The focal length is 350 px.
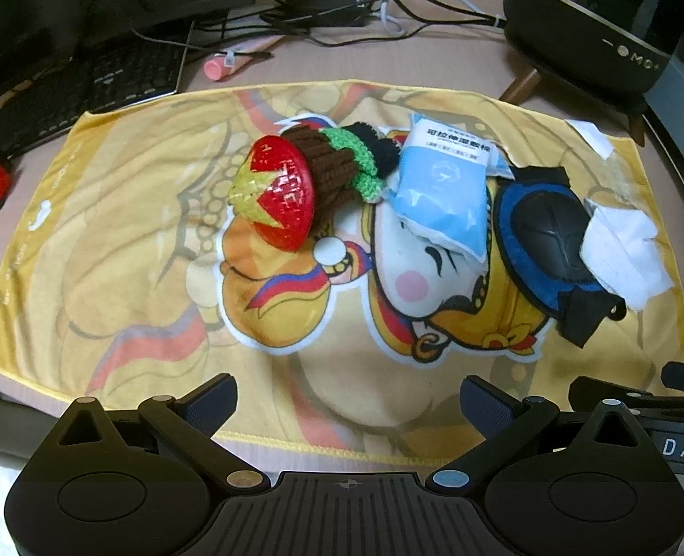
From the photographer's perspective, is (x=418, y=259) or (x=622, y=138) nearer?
(x=418, y=259)

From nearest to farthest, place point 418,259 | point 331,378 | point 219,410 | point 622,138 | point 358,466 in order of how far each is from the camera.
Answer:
point 219,410 < point 358,466 < point 331,378 < point 418,259 < point 622,138

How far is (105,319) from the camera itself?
0.22 metres

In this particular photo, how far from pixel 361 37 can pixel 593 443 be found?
0.48 metres

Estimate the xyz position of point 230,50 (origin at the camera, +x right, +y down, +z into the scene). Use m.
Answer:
(-0.129, -0.262, 0.327)

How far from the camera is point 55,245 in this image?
252 mm

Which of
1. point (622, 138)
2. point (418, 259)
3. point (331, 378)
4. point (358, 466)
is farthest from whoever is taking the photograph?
point (622, 138)

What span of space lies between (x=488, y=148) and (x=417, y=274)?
0.10 metres

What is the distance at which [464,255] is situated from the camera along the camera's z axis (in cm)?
21.2

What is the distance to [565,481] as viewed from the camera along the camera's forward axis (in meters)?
0.05

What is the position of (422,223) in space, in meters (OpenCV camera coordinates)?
(0.049, -0.034, 0.210)

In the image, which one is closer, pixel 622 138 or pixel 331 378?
pixel 331 378

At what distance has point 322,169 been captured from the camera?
0.655ft

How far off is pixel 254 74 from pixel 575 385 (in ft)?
1.38

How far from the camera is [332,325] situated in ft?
0.70

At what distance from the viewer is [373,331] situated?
21.2 centimetres

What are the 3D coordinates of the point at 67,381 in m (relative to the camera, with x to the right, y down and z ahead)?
(-0.210, 0.076, 0.197)

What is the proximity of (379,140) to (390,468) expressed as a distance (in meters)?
0.22

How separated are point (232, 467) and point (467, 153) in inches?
8.77

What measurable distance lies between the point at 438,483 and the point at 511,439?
26 millimetres

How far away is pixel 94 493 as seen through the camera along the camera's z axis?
45 mm

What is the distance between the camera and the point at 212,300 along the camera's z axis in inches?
8.72

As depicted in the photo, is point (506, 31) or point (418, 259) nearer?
point (418, 259)
